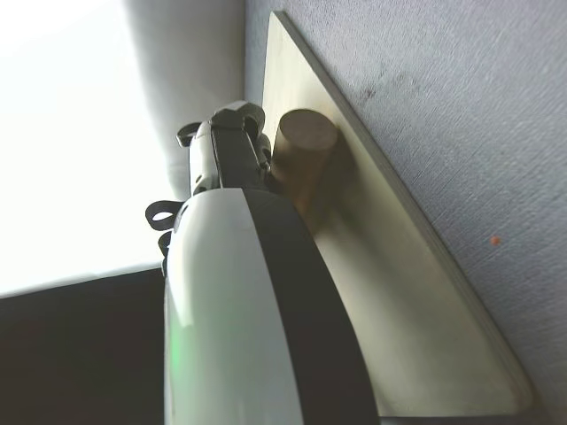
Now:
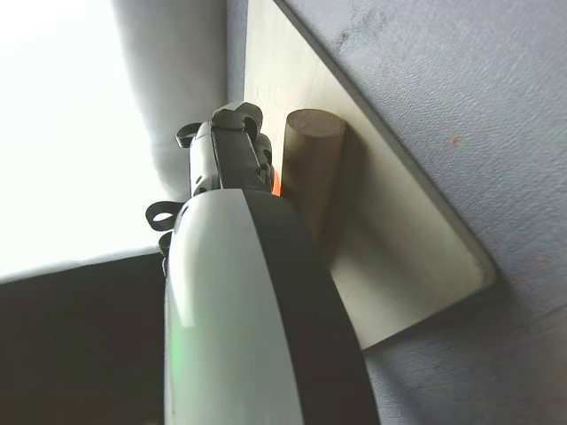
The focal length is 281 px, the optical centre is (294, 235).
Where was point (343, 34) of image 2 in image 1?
[368, 91]
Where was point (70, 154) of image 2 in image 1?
[86, 174]
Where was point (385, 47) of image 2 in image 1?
[418, 117]
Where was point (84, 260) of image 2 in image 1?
[98, 272]
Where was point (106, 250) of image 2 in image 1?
[120, 263]
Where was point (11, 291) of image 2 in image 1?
[27, 301]
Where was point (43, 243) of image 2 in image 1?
[59, 256]
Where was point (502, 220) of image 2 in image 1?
[549, 343]
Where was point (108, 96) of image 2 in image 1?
[124, 119]
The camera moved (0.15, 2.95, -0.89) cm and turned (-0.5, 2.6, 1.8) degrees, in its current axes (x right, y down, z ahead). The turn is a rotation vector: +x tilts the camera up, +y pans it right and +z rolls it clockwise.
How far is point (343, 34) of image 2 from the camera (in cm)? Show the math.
In image 1: (368, 91)
Lens distortion: too large to triangulate
Estimated depth: about 12.4 cm
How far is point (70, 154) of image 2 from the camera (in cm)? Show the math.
In image 1: (86, 174)
Lens distortion: too large to triangulate
Estimated depth: about 33.3 cm
